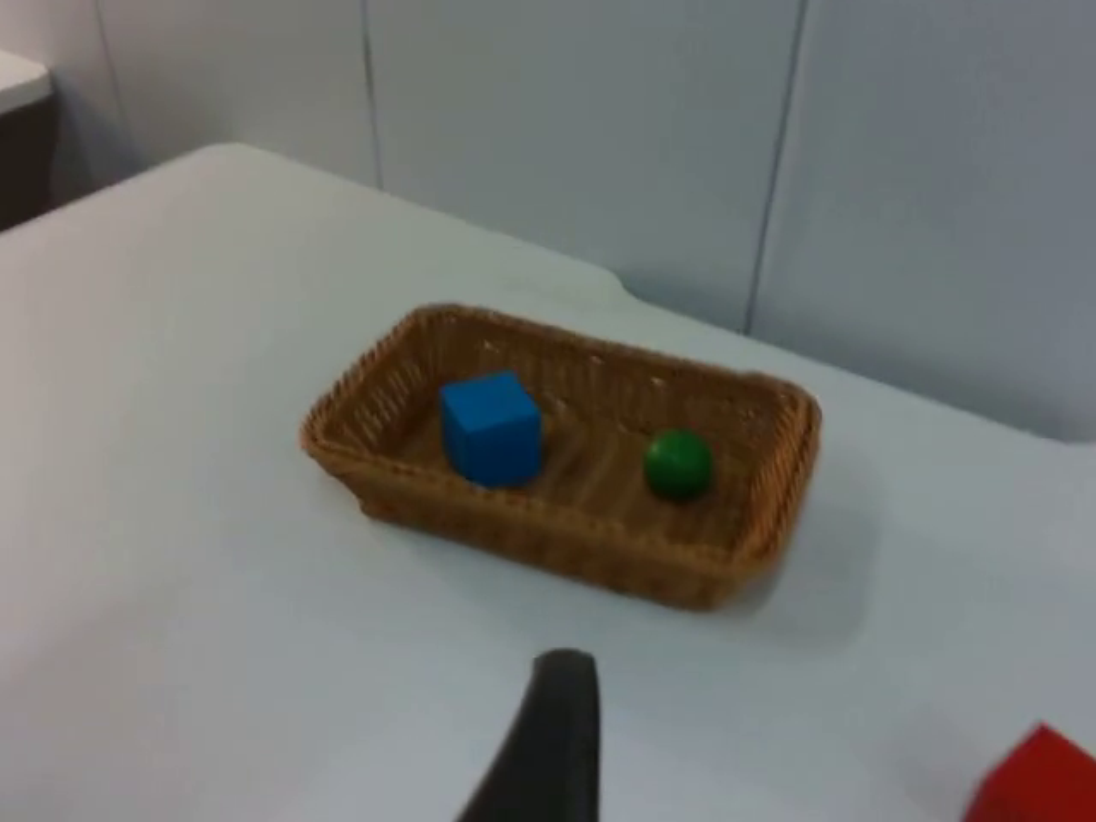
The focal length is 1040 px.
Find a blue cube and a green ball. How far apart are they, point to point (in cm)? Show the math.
Blue cube: at (488, 415), depth ≈ 63.1 cm
Green ball: at (679, 458), depth ≈ 63.0 cm
Offset in the image plane ≈ 11.8 cm
Depth offset = 63.1 − 63.0 = 0.1 cm
Straight-line distance = √(offset in the image plane² + depth offset²) = √(11.8² + 0.1²) = 11.8 cm
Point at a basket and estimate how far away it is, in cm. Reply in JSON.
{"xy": [588, 523], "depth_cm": 56.2}
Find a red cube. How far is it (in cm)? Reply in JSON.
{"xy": [1045, 783], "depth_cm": 45.9}
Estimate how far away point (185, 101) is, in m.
1.116
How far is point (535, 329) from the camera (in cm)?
71.9
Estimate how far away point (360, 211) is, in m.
0.988
